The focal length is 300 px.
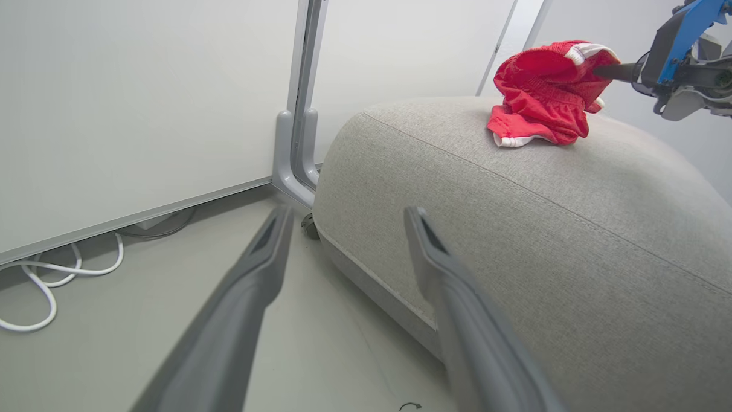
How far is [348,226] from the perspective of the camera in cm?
46.3

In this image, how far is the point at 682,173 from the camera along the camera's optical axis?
1.395ft

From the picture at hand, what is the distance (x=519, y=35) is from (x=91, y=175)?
1517 mm

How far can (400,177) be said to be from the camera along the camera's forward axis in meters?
0.38

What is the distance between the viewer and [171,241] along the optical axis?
0.57m

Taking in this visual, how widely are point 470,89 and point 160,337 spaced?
1.40 m

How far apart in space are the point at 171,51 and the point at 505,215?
0.51 m

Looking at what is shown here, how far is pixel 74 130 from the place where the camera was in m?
0.38

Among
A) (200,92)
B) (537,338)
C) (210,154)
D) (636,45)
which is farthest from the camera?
(636,45)

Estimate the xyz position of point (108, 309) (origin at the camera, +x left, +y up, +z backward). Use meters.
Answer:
(0.394, -0.160, -0.433)

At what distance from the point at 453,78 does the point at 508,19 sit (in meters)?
0.42

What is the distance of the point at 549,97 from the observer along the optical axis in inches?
14.69

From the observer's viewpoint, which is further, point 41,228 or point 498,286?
point 41,228

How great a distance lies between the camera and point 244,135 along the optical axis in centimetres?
59.2

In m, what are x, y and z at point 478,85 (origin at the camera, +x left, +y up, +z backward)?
(-0.527, 0.565, -1.363)

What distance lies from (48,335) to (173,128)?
0.35 m

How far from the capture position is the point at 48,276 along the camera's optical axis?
1.453 feet

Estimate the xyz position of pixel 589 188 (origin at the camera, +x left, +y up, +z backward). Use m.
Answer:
(-0.231, 0.018, -0.304)

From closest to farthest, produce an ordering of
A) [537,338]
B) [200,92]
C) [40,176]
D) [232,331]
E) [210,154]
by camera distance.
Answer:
[232,331] → [537,338] → [40,176] → [200,92] → [210,154]

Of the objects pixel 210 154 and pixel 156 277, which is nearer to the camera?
pixel 156 277

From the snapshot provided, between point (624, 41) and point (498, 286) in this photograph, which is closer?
point (498, 286)

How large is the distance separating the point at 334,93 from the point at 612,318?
67.1 centimetres

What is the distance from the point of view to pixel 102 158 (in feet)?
1.37
